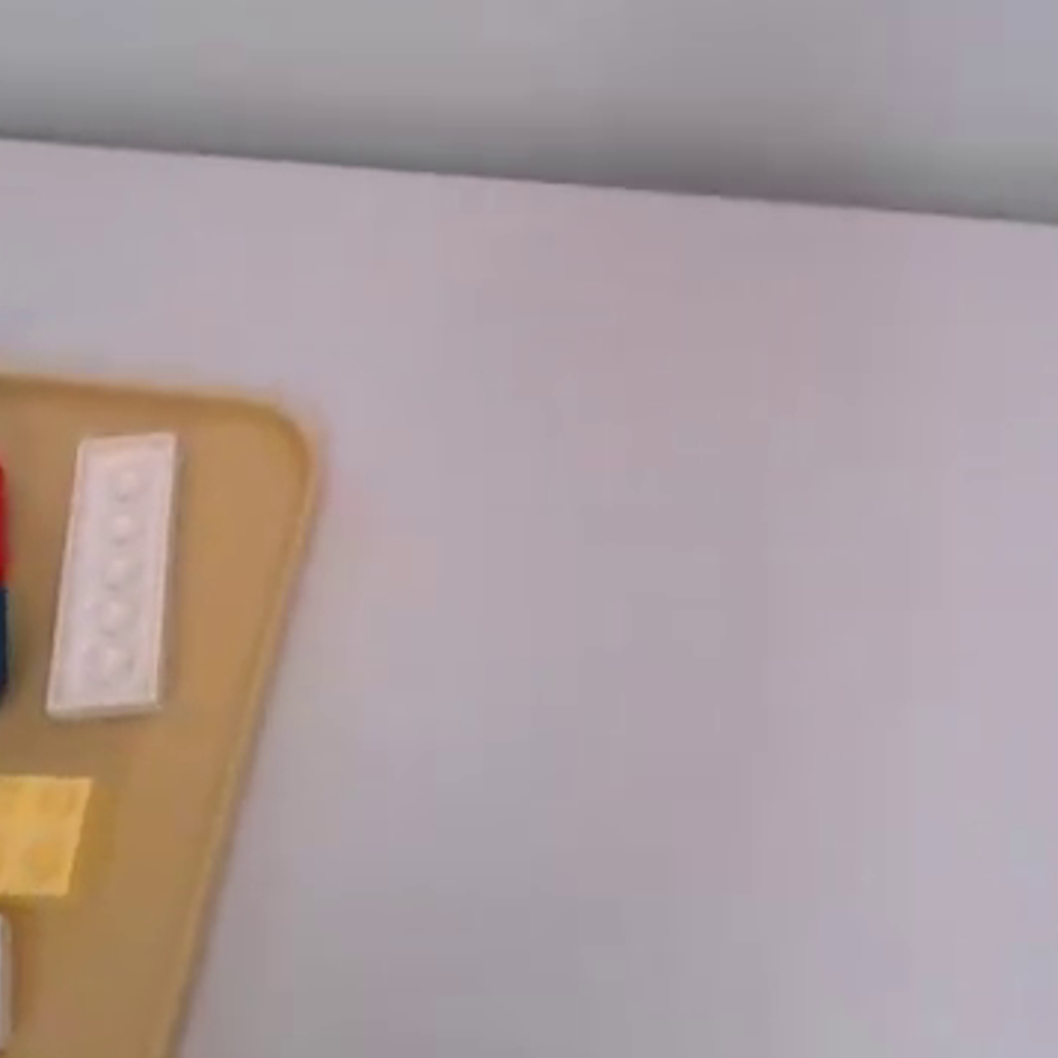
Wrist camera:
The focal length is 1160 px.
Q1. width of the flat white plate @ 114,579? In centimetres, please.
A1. The flat white plate @ 114,579: about 3.5 cm.

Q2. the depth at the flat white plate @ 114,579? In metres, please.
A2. I'd estimate 0.360 m.

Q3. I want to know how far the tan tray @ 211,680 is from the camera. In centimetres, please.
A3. About 35.0 cm from the camera.

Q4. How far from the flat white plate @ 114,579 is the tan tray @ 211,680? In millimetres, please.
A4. I'd say 45 mm.

